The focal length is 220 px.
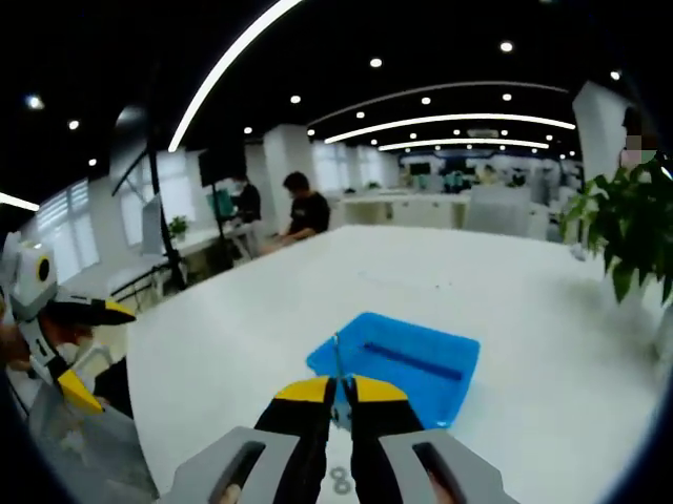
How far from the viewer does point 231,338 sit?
0.37m

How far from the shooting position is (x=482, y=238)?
2.407 feet

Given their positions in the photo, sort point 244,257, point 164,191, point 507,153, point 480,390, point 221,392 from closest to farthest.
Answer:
point 480,390, point 221,392, point 244,257, point 164,191, point 507,153

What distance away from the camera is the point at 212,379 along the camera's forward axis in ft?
0.88

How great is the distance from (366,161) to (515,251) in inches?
207.99

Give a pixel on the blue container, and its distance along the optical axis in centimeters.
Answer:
[409, 362], 26.6 centimeters

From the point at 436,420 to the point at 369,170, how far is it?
5.75 m

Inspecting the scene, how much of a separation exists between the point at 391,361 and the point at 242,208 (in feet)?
7.58

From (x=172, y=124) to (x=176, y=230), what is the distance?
1829mm

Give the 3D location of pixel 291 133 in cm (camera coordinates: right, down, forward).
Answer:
(-79.3, -220.5, 316.5)

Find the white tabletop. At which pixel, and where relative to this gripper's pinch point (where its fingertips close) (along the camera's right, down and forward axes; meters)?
[263,315], offset (-0.165, 0.042, 0.318)

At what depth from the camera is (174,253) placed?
73.8cm

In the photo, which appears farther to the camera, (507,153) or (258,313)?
(507,153)

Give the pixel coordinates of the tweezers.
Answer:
(339, 368)

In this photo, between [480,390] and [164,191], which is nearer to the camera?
[480,390]

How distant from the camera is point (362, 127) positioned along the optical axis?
13.658 ft

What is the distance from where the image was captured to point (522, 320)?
0.943 ft

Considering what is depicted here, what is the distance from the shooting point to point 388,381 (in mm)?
247

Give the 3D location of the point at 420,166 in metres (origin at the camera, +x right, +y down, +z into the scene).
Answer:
(1.782, -2.222, 4.354)

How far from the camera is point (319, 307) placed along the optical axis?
17.74 inches
